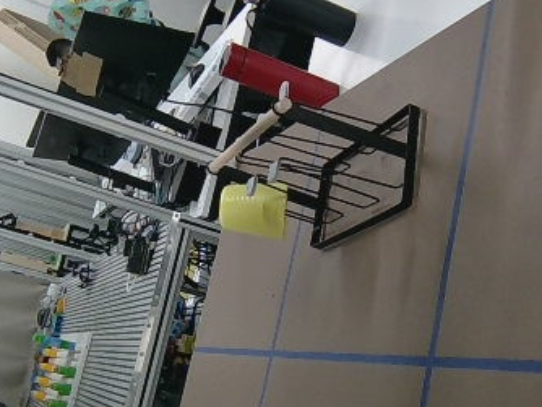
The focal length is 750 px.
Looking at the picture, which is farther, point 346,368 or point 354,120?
point 354,120

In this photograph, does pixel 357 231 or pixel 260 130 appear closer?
pixel 260 130

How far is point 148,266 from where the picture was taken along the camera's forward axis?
2224mm

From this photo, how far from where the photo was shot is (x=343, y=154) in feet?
3.46

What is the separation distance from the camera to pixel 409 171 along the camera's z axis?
0.87 meters

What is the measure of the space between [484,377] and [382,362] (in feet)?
0.57

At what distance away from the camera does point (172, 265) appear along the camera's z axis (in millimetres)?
2068

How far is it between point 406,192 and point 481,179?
0.12 m

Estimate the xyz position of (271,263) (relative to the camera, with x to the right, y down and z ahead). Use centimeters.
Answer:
(0.1, 9.7, 120.6)

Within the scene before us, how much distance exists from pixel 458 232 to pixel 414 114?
0.649ft

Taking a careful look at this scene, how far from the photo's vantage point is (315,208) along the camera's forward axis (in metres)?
1.06

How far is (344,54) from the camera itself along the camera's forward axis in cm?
148.0

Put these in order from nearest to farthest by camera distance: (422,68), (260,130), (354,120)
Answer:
1. (260,130)
2. (422,68)
3. (354,120)

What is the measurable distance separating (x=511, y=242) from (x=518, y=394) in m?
0.14

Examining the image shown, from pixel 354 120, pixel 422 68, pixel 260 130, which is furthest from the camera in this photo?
pixel 354 120

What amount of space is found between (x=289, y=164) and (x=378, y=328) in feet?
1.59

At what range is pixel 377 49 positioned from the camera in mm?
1340

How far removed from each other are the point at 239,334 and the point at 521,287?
682 mm

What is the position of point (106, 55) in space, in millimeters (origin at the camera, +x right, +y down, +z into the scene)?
(-487, -435, 2247)

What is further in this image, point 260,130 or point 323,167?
point 323,167

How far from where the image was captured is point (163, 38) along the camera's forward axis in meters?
2.21

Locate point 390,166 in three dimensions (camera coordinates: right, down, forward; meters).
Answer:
(0.145, -0.045, 0.921)

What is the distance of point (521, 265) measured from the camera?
65.1 cm
